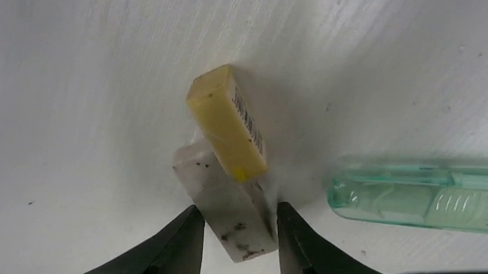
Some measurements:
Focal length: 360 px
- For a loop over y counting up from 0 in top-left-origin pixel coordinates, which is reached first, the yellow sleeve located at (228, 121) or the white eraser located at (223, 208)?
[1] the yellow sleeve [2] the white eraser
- [1] the yellow sleeve
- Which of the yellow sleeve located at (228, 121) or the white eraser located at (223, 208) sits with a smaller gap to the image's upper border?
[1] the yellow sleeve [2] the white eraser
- [1] the yellow sleeve
